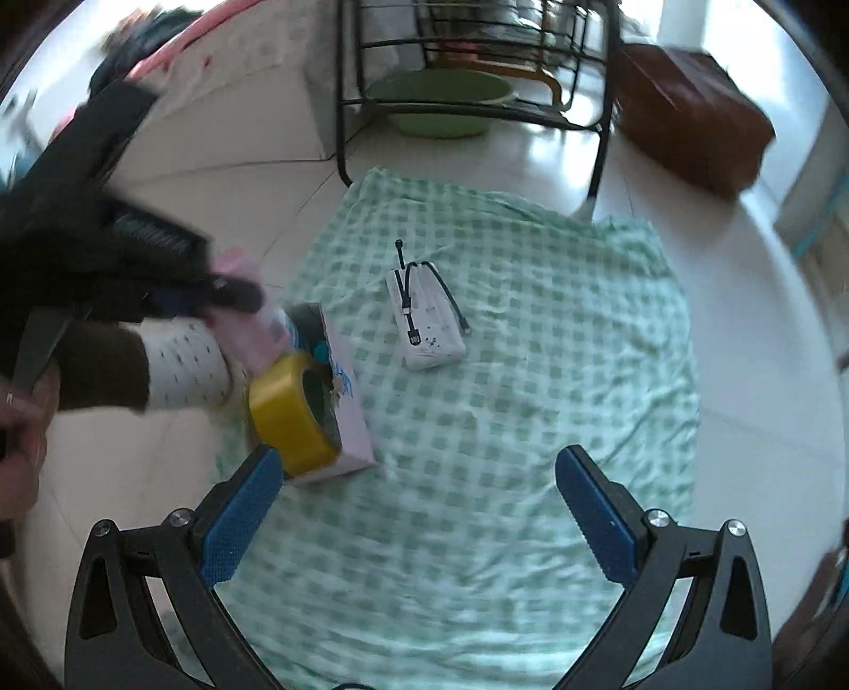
tape roll (x, y):
(286,414)
power bank pixel:
(427,318)
sensor-to-cardboard box distance:
14.5 inches
